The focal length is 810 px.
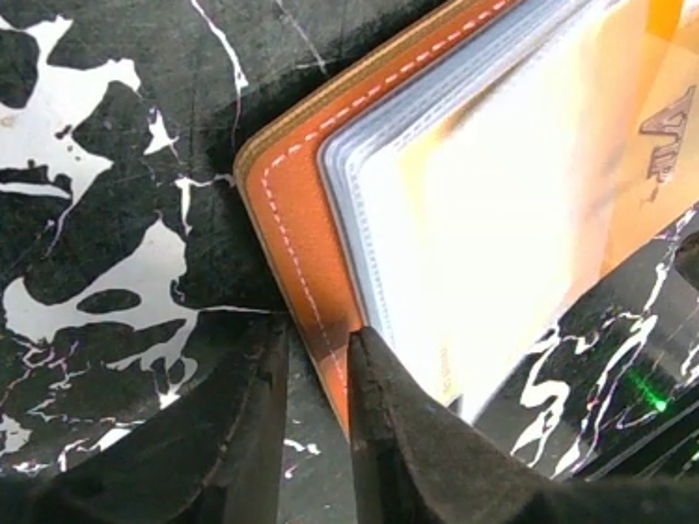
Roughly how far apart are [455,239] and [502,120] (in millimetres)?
23

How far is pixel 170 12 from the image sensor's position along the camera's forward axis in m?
0.094

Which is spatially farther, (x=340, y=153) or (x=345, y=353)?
(x=345, y=353)

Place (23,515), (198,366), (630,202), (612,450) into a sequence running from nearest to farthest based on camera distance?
1. (23,515)
2. (198,366)
3. (630,202)
4. (612,450)

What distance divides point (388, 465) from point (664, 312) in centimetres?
22.6

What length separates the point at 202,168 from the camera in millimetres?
114

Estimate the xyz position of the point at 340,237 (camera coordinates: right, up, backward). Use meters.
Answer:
(-0.002, 0.004, -0.126)

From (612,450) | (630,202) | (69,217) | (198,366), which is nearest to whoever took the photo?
(69,217)

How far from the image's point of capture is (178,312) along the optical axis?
0.131 meters

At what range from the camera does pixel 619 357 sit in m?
0.286

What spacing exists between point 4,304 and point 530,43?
8.4 cm

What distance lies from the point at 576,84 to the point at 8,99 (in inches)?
3.42

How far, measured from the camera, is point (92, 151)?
0.101 m

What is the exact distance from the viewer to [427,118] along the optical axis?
0.379 ft

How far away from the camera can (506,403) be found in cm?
24.8

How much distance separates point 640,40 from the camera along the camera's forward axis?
0.134m

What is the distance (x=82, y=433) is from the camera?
137mm

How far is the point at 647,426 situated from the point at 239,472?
333 millimetres

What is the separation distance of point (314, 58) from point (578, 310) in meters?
0.147

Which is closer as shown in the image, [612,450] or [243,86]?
[243,86]

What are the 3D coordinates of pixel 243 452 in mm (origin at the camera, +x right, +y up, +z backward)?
(-12, -22, -93)

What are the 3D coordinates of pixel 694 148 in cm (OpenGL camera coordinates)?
(7.5, 2.5, -17.6)

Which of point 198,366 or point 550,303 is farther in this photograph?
point 550,303
